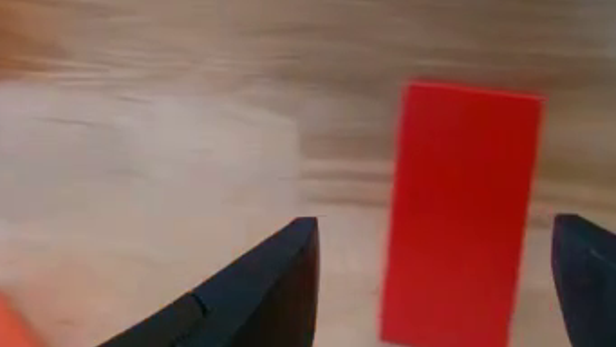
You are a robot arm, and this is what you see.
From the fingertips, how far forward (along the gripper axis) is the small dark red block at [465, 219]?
1.6 cm
